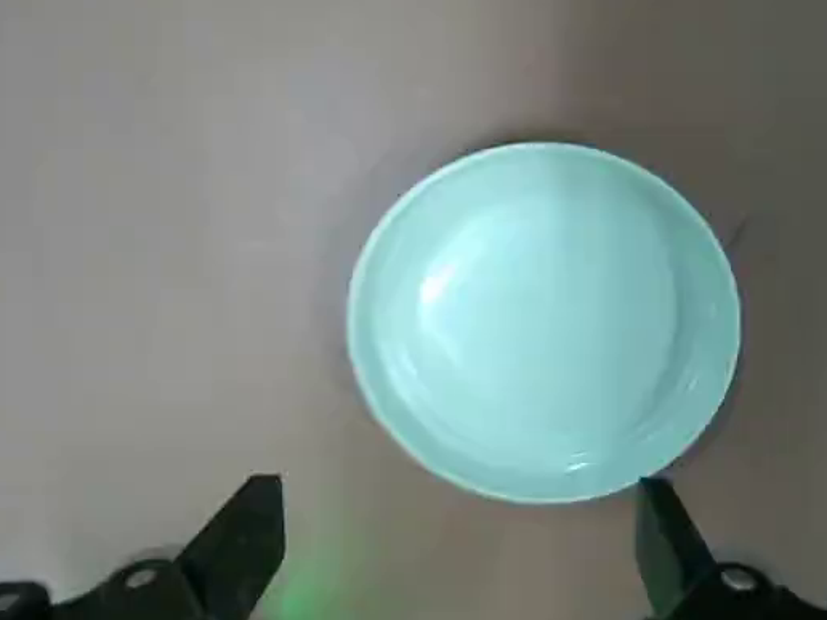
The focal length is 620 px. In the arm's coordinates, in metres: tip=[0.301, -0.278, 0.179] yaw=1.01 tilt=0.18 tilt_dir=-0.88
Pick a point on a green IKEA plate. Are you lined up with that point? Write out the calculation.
Green IKEA plate: pixel (545, 300)
Spot straight below the gripper: (505, 282)
Error right in the image ≈ 0.022 m
Error up in the image ≈ -0.010 m
Image right, in the arm's axes = (cos(yaw), sin(yaw)) = (cos(1.01), sin(1.01)) = (0.532, 0.847)
Image up, in the arm's axes = (-sin(yaw), cos(yaw)) = (-0.847, 0.532)
Move = error right × image right + error up × image up = 0.022 × (0.532, 0.847) + (-0.010) × (-0.847, 0.532) = (0.020, 0.013) m
New position = tip + move = (0.301, -0.278) + (0.020, 0.013) = (0.321, -0.265) m
Length of the move = √(0.020² + 0.013²) = 0.024 m
Lined up (within 0.02 m)? 0.024 ≥ 0.02, so no
